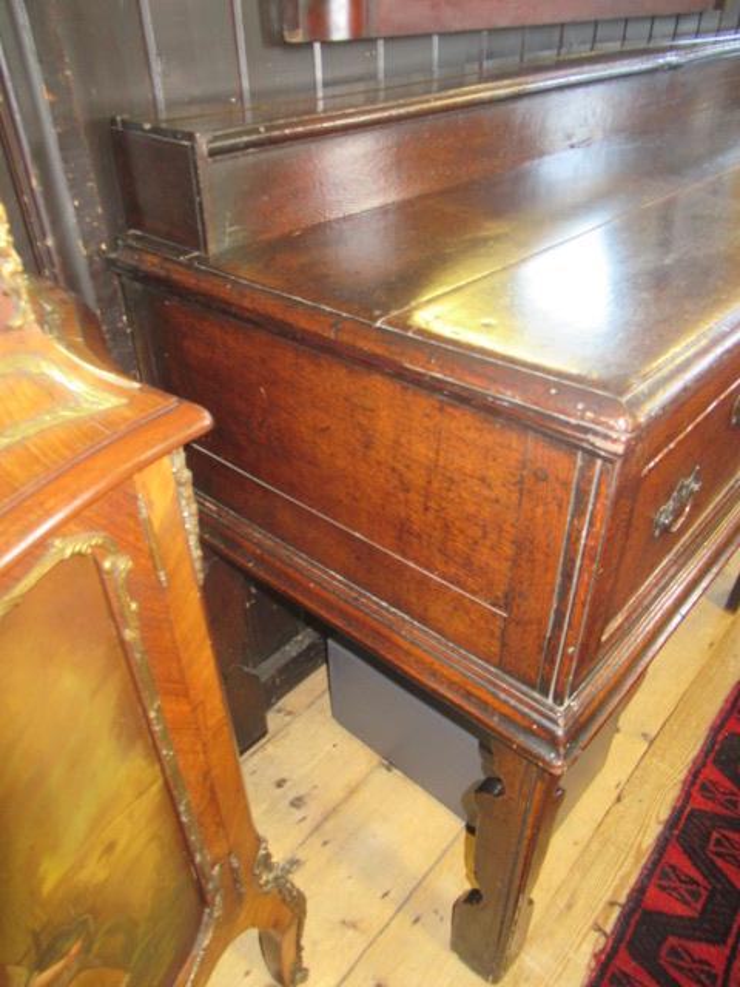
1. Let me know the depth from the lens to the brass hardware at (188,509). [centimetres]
91.7
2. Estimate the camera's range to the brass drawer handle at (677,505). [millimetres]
1110
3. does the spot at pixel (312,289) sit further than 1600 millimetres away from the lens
Nope
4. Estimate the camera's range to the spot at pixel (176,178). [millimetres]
1159
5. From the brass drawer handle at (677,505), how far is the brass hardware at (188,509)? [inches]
20.4
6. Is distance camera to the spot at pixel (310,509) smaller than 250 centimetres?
Yep
